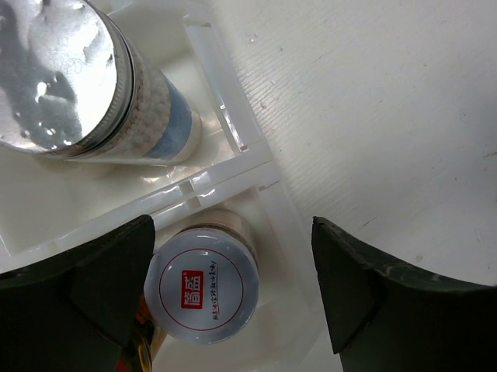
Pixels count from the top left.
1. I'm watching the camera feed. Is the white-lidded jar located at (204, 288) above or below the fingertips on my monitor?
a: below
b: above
a
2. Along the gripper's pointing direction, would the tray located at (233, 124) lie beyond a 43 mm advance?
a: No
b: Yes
b
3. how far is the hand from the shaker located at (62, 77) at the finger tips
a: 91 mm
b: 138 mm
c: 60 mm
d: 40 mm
a
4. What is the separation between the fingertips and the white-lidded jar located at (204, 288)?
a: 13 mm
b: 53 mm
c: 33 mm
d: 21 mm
c
